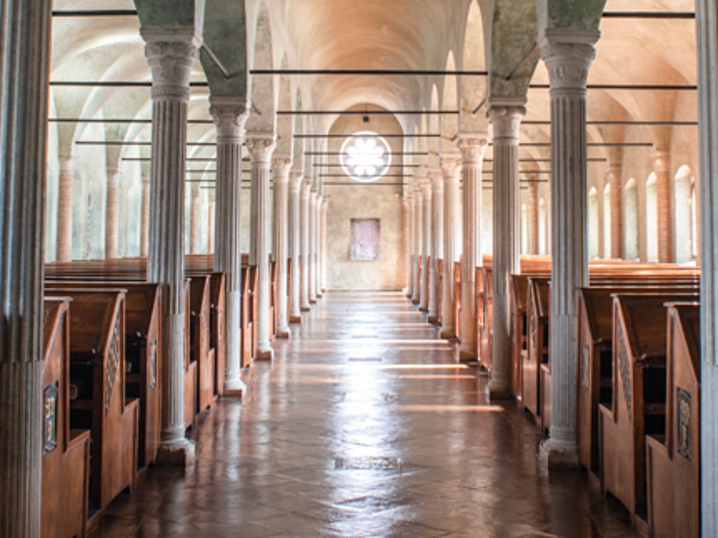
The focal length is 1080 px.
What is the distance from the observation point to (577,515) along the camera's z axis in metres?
6.75

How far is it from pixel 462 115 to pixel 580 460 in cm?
922

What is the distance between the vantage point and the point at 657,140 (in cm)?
2374

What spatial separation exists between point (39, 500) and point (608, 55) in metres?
20.6

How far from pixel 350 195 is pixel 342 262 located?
239cm

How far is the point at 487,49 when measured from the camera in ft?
39.5

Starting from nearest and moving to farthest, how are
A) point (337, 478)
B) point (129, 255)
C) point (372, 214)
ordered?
point (337, 478) → point (129, 255) → point (372, 214)

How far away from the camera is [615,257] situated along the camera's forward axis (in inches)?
1131

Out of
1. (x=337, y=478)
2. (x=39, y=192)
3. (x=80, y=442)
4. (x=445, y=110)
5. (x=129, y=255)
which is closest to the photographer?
(x=39, y=192)

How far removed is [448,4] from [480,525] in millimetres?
11429

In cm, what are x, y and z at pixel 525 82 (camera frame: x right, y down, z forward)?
(189, -212, 1208)

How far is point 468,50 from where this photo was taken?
1524 cm

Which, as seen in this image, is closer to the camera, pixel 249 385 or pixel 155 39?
pixel 155 39

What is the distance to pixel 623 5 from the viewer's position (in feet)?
61.3

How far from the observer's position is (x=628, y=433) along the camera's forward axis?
654 cm

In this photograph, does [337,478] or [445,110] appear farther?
[445,110]

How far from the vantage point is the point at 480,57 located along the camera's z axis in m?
14.9

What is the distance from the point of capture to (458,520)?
6.55m

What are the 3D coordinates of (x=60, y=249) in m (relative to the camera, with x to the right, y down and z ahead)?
(-6.57, -0.51, 24.24)

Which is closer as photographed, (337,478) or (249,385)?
(337,478)

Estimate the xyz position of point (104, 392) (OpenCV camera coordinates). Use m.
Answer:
(-1.48, 0.69, 6.50)

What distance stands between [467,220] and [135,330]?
27.7ft

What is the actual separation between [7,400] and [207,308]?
5265mm
